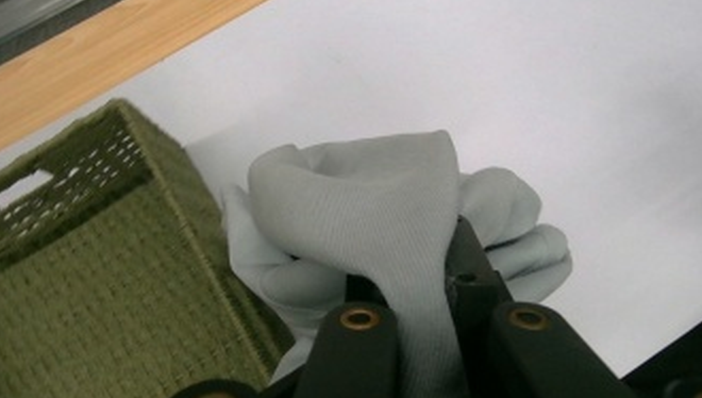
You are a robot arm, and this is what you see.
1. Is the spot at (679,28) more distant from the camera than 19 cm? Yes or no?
yes
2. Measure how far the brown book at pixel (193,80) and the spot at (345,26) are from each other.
No brown book in view, so I can't say.
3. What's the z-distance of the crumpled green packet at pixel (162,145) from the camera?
No crumpled green packet in view, so I can't say.
